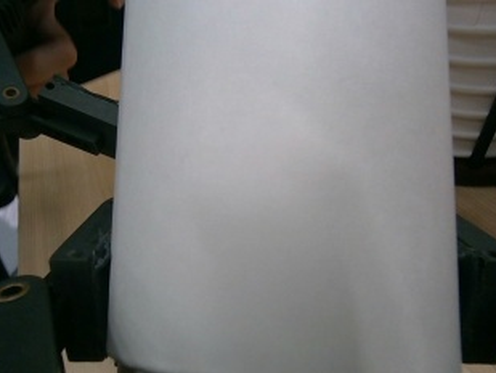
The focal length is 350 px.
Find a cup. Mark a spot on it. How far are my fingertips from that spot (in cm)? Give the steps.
Where the fingertips would meet: pixel (264, 213), depth: about 11.2 cm
Cup: pixel (283, 185), depth: about 5.5 cm
Ahead = object depth - fingertip depth = 5.5 - 11.2 = -5.7 cm
Right of the fingertips: about -0.2 cm
Down from the fingertips: about -0.8 cm
Total distance = sqrt(ahead^2 + right^2 + down^2) = sqrt((-5.7)^2 + (-0.2)^2 + (-0.8)^2) = 5.8 cm
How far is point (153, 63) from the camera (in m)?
0.061
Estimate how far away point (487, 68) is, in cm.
17.1
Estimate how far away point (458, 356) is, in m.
0.064
